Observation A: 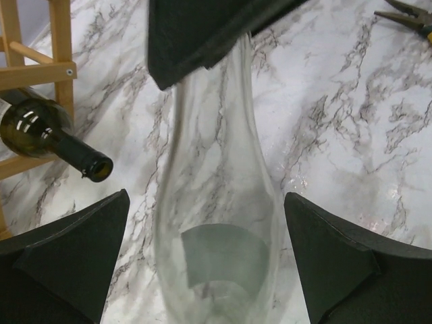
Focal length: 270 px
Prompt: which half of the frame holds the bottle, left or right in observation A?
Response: left

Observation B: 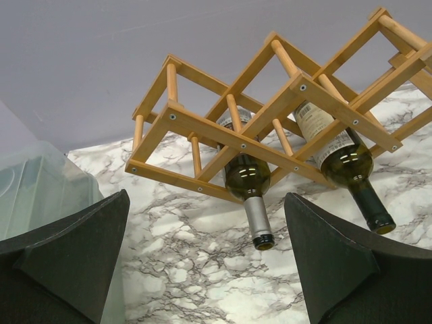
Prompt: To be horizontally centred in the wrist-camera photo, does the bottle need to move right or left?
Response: left

